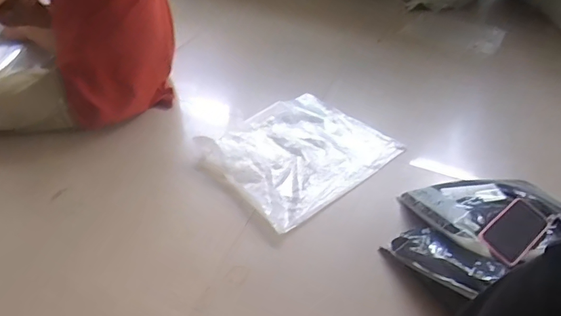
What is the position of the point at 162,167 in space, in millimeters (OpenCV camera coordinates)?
(-294, 24, 1068)

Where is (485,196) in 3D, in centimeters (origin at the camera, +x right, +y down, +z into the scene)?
(44.7, 8.3, 93.7)

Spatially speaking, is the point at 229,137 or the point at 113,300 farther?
the point at 229,137

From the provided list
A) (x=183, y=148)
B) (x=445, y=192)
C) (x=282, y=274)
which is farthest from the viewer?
(x=183, y=148)

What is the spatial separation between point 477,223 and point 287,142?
0.516m

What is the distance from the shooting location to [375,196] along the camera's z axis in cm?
107.3

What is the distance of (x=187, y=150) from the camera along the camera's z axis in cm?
110.3

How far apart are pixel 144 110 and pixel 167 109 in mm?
62

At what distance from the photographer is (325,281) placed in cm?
86.8

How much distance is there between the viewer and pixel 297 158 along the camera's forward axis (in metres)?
1.120

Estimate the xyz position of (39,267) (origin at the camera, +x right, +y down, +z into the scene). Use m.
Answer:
(-0.518, 0.235, 0.924)

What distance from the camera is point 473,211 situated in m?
0.890

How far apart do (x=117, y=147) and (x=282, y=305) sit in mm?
602

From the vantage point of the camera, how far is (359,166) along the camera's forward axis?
111.9 cm

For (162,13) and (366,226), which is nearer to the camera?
(366,226)

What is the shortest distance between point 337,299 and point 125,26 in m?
0.784

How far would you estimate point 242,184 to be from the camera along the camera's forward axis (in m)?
1.018

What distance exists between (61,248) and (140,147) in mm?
307

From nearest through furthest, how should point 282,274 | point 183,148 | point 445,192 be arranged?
point 282,274 < point 445,192 < point 183,148

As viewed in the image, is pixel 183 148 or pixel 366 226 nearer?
pixel 366 226

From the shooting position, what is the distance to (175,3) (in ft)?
6.689

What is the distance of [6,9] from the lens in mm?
1169

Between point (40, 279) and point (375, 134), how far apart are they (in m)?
0.909
